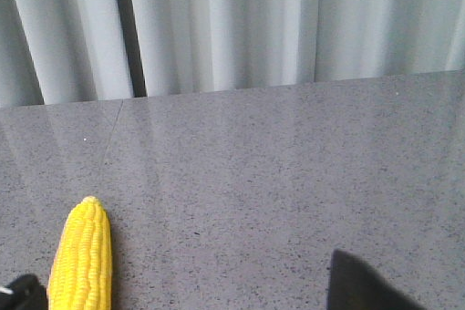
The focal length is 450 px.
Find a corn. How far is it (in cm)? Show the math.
Position in the image: (82, 277)
Edges: (50, 276), (112, 276)
Apparent size = 112 - 50 = 62 px
Real size ≈ 4.8 cm
Depth = focal length · real size / apparent size = 450 · 4.8 / 62 = 34.8 cm
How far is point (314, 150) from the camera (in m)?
0.552
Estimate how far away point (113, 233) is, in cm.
45.6
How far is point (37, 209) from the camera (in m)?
0.505
